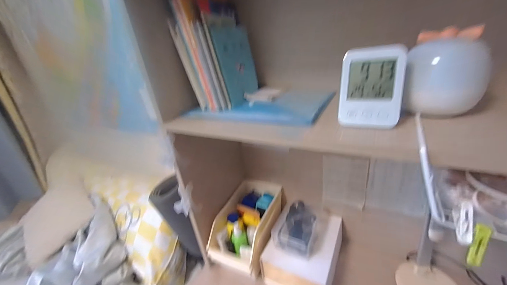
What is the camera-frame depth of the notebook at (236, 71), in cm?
53.2
